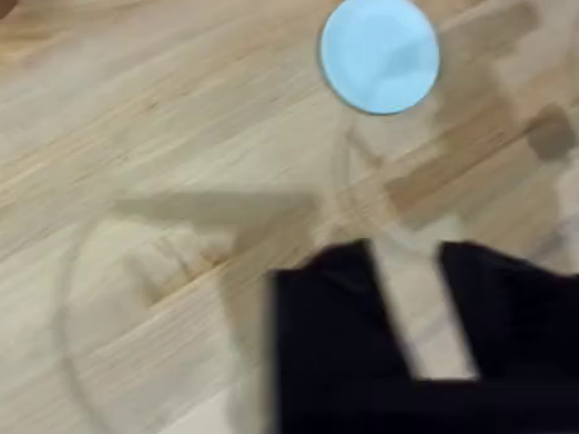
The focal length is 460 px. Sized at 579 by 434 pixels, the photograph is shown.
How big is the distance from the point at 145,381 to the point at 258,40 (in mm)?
310

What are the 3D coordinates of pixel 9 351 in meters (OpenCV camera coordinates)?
(-0.220, 0.106, 0.368)

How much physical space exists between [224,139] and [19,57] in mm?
178

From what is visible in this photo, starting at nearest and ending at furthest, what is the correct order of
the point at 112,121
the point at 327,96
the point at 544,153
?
the point at 112,121 → the point at 327,96 → the point at 544,153

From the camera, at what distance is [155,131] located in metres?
0.398

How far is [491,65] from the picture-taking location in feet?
1.494

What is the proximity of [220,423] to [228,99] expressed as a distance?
0.909 feet

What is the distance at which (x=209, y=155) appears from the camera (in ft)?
1.326

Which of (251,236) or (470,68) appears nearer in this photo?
(251,236)

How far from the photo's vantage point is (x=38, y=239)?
0.377 meters

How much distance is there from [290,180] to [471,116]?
19.1 cm

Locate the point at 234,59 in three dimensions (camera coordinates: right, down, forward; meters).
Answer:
(-0.049, -0.140, 0.414)

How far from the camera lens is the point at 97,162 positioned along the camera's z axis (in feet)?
1.276

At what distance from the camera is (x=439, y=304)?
43.0 centimetres

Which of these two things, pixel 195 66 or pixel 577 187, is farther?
pixel 577 187

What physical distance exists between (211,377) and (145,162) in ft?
0.623

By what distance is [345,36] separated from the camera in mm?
427

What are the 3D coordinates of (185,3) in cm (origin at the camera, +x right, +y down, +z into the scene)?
(-9.2, -18.8, 41.0)

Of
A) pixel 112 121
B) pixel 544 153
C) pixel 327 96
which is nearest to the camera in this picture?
pixel 112 121

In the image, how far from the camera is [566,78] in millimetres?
468

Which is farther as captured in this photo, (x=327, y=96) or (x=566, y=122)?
(x=566, y=122)

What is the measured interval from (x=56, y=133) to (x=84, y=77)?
5.3 centimetres

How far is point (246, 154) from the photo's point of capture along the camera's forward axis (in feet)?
1.344
